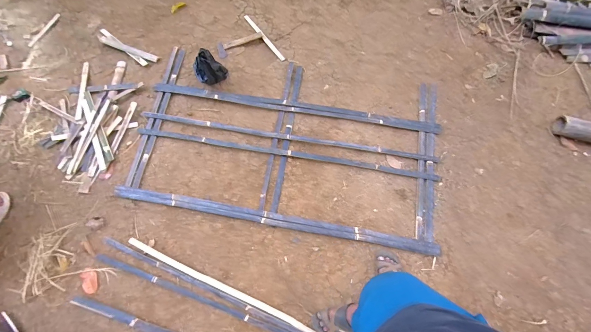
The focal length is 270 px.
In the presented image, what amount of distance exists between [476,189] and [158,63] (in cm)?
179.2

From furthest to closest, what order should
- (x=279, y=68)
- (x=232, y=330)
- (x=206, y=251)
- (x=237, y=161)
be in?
(x=279, y=68), (x=237, y=161), (x=206, y=251), (x=232, y=330)

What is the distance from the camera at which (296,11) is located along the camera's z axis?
5.400ft

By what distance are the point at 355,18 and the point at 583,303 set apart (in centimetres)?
175.3

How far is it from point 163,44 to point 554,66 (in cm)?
213.1

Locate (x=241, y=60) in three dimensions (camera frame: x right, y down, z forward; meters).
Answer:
(-0.309, -0.600, 1.541)

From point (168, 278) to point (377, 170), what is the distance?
1.084 m

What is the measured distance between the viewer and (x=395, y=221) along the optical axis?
1255mm

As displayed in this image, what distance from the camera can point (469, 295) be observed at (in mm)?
1139

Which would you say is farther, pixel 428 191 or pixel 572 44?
pixel 572 44

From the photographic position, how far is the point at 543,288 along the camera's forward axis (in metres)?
1.128

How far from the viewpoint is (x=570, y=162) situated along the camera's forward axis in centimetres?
126.9

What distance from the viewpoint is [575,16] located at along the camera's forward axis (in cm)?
146.5

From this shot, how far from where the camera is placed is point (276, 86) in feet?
4.836

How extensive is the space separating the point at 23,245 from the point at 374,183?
1.686 m

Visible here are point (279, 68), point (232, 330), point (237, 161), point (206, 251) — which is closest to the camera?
point (232, 330)

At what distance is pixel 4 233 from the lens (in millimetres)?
1260

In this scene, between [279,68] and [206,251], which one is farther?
[279,68]

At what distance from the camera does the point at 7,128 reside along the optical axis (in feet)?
4.602

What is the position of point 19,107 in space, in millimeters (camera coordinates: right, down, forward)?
(-1479, -313, 1448)

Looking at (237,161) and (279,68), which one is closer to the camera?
(237,161)

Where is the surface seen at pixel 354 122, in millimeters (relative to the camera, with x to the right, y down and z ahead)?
(306, -227, 1400)

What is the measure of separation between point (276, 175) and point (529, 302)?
120.0 centimetres
